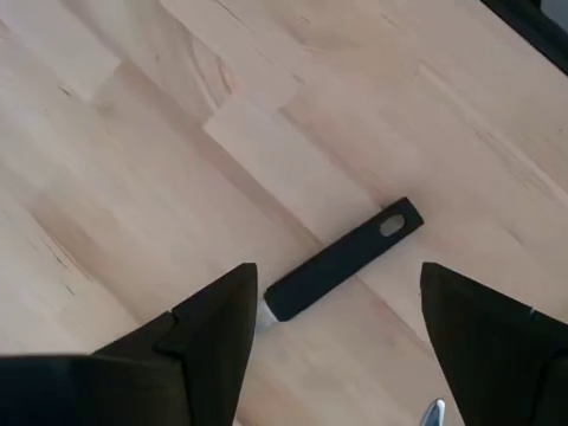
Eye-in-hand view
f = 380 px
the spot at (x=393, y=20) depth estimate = 10.3 in
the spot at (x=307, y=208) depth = 10.7 in
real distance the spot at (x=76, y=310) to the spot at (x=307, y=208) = 7.6 in
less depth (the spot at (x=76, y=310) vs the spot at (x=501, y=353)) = The spot at (x=501, y=353)
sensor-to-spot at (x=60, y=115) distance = 11.8 in
